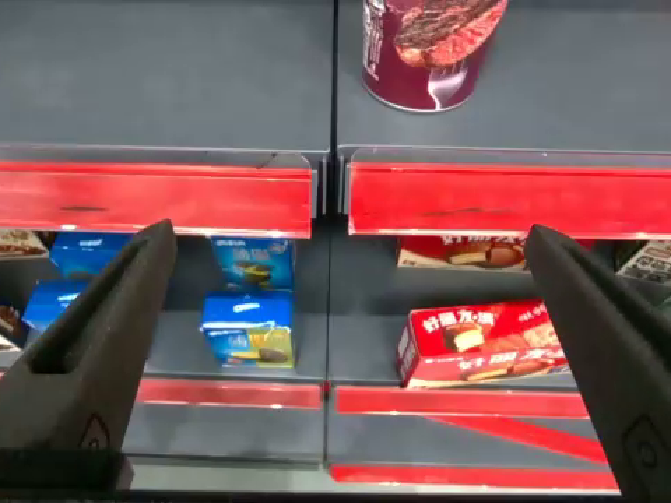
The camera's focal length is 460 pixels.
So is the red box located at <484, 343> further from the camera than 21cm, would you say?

yes

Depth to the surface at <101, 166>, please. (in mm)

about 237mm

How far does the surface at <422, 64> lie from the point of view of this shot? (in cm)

about 23.5cm

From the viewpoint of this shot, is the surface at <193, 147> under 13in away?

yes

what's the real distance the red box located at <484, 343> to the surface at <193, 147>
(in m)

about 0.385m

